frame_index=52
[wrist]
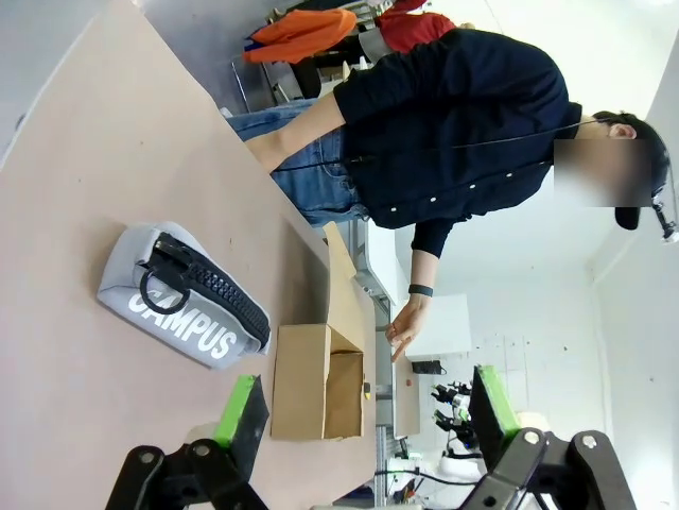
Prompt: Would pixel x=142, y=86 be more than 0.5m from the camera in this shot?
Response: No.

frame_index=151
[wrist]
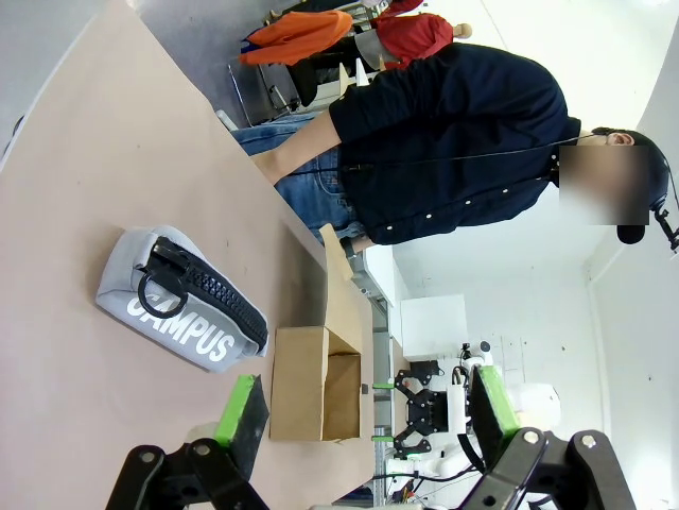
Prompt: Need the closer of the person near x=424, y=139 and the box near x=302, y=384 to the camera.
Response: The box.

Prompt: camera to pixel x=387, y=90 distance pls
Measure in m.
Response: 0.693m.

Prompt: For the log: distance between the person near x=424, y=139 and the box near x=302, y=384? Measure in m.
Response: 0.522m.

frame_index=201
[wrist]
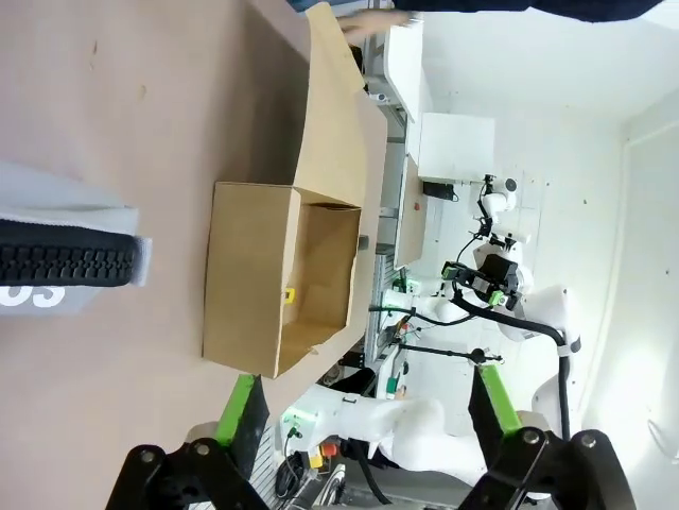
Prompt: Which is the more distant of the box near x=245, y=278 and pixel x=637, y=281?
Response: Pixel x=637, y=281.

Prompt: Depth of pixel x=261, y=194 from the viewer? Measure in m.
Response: 0.343m.

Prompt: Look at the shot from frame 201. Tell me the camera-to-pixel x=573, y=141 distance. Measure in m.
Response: 2.744m.

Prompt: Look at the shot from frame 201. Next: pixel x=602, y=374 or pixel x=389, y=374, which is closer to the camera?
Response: Pixel x=389, y=374.

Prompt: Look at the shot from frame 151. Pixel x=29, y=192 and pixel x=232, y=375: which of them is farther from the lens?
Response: Pixel x=232, y=375.

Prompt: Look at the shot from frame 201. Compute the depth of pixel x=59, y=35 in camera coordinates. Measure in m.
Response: 0.163m.

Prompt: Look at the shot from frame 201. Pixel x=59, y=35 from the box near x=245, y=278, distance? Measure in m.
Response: 0.262m.

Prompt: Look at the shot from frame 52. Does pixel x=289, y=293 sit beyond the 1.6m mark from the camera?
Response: No.

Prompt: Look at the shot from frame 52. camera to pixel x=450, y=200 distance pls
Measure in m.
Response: 0.810m.

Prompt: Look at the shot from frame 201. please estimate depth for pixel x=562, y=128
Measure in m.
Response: 2.756m.

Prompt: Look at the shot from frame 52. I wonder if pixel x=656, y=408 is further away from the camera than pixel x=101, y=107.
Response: Yes.

